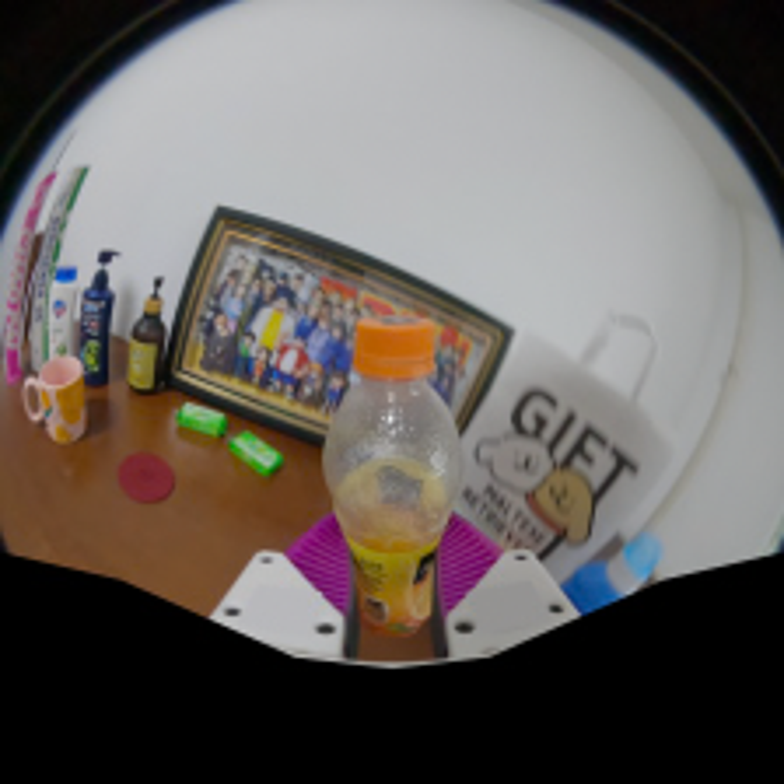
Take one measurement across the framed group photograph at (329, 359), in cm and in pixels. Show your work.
Actual span ≈ 33.5 cm
Opposite edges: (301, 434), (368, 257)
Span in pixels = √((368 - 301)² + (434 - 257)²) = 189 px
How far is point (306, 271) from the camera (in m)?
0.492
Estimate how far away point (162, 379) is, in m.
0.459
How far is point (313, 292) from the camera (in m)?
0.502
